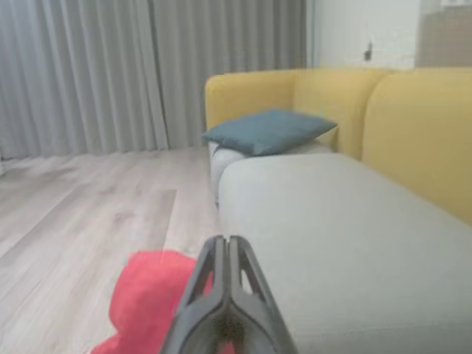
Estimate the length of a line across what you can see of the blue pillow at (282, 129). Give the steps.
Real size ≈ 49.7 cm
Edges: (221, 145), (323, 119)
Apparent size = √((323 - 221)² + (145 - 119)²) = 105 px
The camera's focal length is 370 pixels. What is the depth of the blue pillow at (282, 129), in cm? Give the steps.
Distance from the camera = focal length · real size / apparent size = 370 · 49.7 / 105 = 175.1 cm
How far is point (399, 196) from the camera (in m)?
1.025
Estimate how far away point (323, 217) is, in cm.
88.1
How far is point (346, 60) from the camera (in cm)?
246.3
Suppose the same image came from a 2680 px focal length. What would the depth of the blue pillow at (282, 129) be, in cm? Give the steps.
Distance from the camera = focal length · real size / apparent size = 2680 · 49.7 / 105 = 1268.5 cm
